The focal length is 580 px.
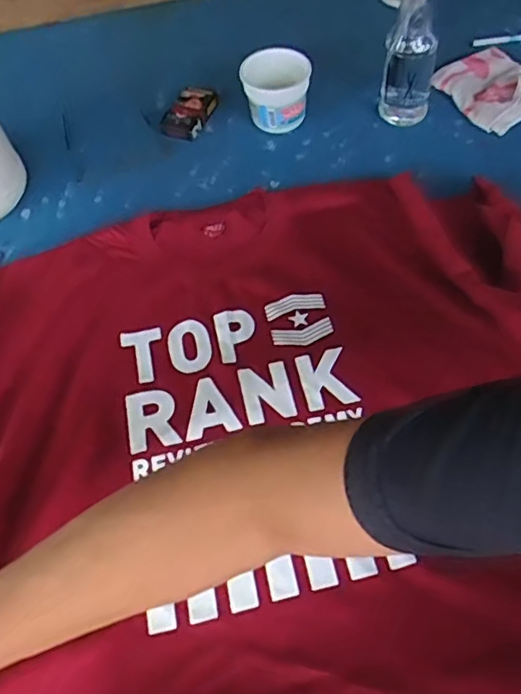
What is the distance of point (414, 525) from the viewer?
0.253m

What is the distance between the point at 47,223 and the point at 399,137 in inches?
19.15

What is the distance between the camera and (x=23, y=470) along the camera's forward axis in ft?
1.843

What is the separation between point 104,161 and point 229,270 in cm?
26.9

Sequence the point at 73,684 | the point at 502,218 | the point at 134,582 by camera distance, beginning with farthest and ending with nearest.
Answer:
1. the point at 502,218
2. the point at 73,684
3. the point at 134,582

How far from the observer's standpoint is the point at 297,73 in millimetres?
767

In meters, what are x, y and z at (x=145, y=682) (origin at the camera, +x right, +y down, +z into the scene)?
(-0.090, 0.266, 0.462)

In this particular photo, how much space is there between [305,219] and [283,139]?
165 mm

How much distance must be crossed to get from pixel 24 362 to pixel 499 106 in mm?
688

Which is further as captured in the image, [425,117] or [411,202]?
[425,117]

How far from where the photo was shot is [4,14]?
3.494 feet

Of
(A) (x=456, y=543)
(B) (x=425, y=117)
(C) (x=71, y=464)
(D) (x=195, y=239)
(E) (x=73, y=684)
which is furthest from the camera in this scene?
(B) (x=425, y=117)

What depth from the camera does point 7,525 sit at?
1.683 feet

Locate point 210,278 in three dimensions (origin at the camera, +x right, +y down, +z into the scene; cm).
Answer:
(-6.0, -8.2, 69.8)

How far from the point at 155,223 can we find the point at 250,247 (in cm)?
12.9

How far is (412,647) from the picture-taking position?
45.0 centimetres

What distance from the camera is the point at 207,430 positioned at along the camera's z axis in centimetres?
59.1

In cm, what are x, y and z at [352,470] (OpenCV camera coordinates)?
(4.3, 5.8, 26.9)

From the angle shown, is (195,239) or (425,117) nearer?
(195,239)

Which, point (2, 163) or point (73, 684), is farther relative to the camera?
point (2, 163)

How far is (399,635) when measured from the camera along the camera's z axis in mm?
456

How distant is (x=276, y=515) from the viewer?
0.297 meters

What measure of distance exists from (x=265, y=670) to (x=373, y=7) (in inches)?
38.83
